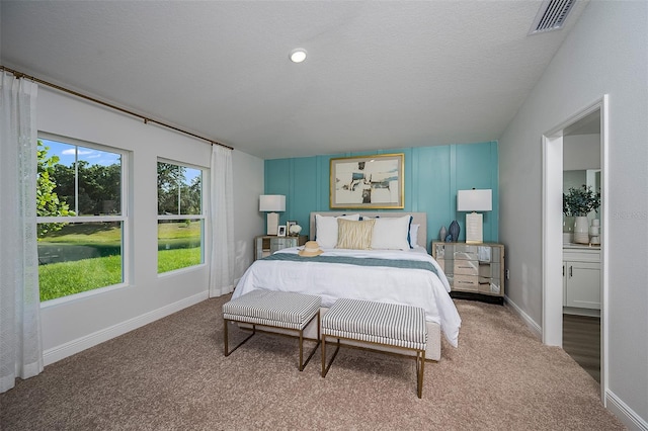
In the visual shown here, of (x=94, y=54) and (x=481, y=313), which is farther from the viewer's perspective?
(x=481, y=313)

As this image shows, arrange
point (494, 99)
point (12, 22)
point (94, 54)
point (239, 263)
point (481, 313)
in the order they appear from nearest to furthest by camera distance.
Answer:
point (12, 22) → point (94, 54) → point (494, 99) → point (481, 313) → point (239, 263)

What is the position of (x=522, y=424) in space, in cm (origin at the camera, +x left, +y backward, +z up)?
(-116, -144, -122)

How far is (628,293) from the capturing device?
1.35 meters

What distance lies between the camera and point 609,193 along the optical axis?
149cm

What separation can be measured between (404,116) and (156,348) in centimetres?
363

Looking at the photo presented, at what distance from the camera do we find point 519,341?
240 centimetres

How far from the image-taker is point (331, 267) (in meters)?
2.50

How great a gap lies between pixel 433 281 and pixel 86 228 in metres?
3.46

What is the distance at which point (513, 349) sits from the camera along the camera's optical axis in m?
2.26

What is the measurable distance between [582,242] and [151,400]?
473cm

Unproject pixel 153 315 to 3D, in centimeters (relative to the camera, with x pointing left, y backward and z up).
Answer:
(206, -299, -120)

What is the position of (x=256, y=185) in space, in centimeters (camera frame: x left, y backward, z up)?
(138, -507, 61)

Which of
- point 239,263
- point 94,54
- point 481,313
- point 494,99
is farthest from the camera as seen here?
point 239,263

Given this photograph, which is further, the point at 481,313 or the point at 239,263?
the point at 239,263

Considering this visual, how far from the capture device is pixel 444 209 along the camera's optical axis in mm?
4227

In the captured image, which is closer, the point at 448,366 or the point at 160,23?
the point at 160,23

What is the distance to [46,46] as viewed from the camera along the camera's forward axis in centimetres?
172

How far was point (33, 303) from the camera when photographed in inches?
77.6

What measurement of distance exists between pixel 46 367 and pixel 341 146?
423cm

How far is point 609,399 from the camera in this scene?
151 cm

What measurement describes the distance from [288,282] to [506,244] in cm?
314

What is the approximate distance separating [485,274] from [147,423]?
4.02m
